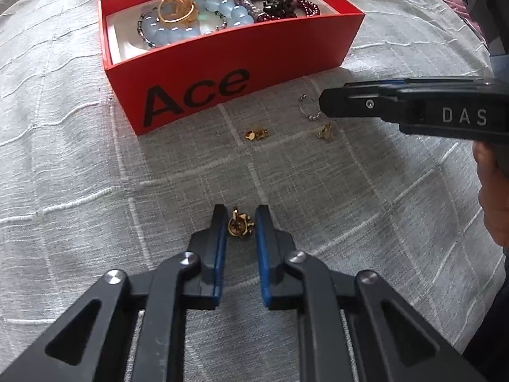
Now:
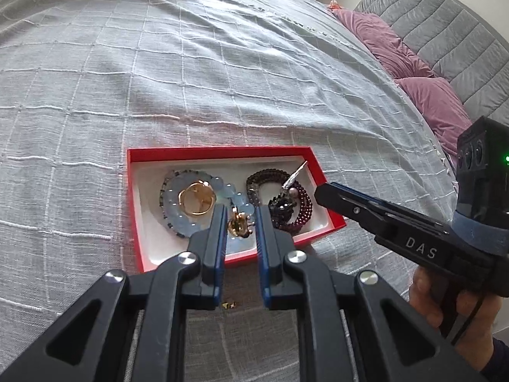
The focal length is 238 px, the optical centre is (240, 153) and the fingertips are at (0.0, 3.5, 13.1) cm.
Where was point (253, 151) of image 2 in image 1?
out of view
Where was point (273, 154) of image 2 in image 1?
out of view
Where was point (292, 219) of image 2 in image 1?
[298, 16]
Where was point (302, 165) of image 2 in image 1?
out of view
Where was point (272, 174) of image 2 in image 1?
out of view
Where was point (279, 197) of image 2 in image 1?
[274, 0]
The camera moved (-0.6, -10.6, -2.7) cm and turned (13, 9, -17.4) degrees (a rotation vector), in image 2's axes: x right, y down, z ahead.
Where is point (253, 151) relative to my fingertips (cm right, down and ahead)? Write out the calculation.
In image 1: out of view, so can't triangulate
Depth ~ 21.2 cm
Right of the camera = (x - centre x) * depth / focal length = (253 - 240) * 21.2 / 238 = 1.2 cm
Down from the camera = (y - centre y) * depth / focal length = (151 - 153) * 21.2 / 238 = -0.2 cm
From the fingertips = (right, down, depth) - fingertips = (1.2, -0.2, 21.2) - (0.0, 3.5, 13.1) = (1.2, -3.7, 8.1) cm
Is that point where the fingertips would close? no
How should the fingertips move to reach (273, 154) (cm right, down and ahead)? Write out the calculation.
In image 1: out of view, so can't triangulate
Depth ~ 22.7 cm
Right of the camera = (x - centre x) * depth / focal length = (273 - 240) * 22.7 / 238 = 3.1 cm
Down from the camera = (y - centre y) * depth / focal length = (154 - 153) * 22.7 / 238 = 0.1 cm
From the fingertips = (right, down, depth) - fingertips = (3.1, 0.1, 22.7) - (0.0, 3.5, 13.1) = (3.1, -3.4, 9.6) cm
Is that point where the fingertips would close? no
